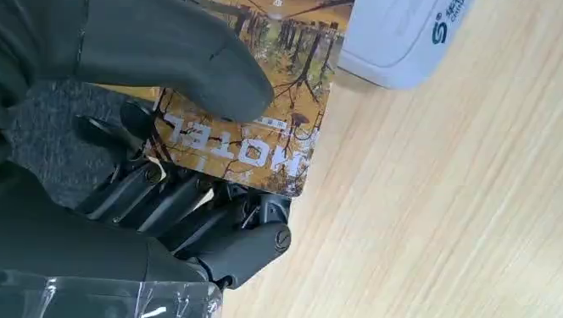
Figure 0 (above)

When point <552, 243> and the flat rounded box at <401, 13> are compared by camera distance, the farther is point <552, 243>.
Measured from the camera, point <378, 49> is 16.6cm away.
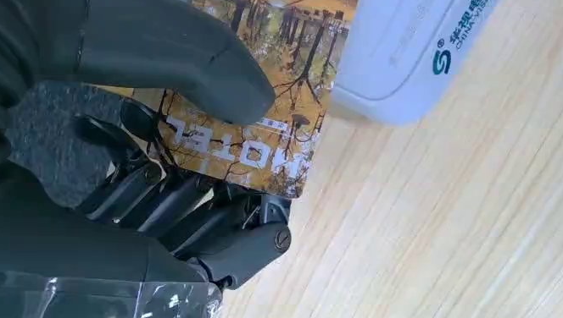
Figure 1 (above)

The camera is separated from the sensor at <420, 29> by 14.1cm.
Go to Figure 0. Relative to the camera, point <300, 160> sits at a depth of 12.3cm.
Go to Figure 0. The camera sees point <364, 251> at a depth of 23.7cm.
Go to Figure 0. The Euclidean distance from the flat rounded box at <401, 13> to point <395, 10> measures 0.3cm.
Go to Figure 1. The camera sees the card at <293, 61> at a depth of 12.2cm.
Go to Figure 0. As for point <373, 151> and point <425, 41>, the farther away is point <373, 151>.
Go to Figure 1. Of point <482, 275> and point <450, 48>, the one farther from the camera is point <482, 275>.
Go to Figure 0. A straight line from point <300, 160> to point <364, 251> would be 13.7cm long.
